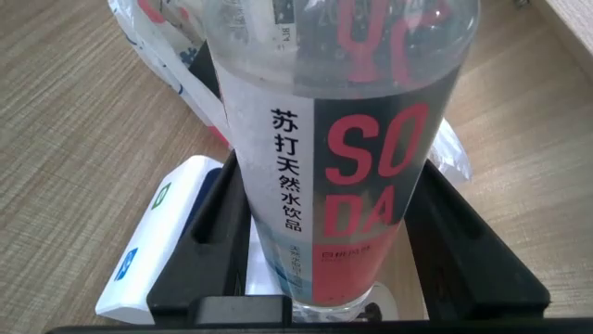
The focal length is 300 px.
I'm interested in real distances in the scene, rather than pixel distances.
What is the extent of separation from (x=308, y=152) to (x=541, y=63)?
46.2 centimetres

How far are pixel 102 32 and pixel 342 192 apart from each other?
0.261m

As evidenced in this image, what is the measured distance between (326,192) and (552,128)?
0.393 m

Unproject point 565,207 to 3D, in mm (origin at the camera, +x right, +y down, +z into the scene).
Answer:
(264, 42, 296)

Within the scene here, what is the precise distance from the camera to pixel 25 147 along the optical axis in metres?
0.176

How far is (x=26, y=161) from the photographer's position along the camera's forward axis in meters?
0.174

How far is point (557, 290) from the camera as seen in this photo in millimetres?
271

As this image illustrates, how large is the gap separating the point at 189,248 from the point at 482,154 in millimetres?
426

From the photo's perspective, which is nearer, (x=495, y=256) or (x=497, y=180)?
(x=495, y=256)

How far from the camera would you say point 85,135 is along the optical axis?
20.0 cm

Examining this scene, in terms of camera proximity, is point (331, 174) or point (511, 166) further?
point (511, 166)

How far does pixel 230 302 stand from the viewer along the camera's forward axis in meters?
0.064

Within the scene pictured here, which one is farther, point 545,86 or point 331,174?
point 545,86

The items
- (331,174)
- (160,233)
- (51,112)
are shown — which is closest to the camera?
(331,174)

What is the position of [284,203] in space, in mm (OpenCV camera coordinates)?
(-3, 10, 79)

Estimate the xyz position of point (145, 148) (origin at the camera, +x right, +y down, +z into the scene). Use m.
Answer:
(-0.112, -0.012, 0.223)

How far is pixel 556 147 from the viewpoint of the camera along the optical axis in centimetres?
32.8

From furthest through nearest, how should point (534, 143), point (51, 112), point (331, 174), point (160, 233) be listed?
point (534, 143) > point (51, 112) > point (160, 233) > point (331, 174)

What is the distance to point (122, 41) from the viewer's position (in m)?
0.247

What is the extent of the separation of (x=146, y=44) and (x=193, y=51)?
0.265 feet

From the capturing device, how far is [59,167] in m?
0.183

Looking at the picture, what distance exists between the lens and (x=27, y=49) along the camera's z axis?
199 mm

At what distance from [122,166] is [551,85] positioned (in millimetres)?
463
